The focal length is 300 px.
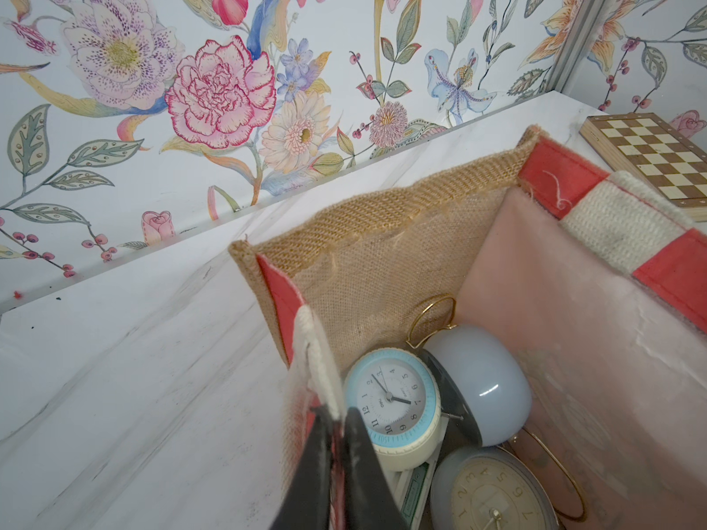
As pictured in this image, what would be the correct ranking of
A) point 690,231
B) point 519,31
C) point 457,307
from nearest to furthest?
1. point 690,231
2. point 457,307
3. point 519,31

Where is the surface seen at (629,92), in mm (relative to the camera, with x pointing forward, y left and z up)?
(634, -567, 334)

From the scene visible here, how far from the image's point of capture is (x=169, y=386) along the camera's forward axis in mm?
326

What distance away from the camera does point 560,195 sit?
0.177 meters

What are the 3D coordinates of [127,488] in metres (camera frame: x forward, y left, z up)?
(0.273, 0.213, -0.197)

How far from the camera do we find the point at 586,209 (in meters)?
0.168

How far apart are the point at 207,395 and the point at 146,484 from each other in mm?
84

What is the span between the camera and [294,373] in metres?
0.115

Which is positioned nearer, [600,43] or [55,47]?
[55,47]

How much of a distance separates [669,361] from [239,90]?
18.96 inches

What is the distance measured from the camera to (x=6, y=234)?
36.0 cm

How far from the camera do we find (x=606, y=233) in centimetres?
16.3

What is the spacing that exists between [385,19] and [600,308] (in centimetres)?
47.7

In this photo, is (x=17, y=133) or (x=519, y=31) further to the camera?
(x=519, y=31)

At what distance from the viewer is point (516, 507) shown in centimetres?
22.1

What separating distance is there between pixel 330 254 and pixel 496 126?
0.607 metres

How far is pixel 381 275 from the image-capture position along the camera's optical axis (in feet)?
0.680
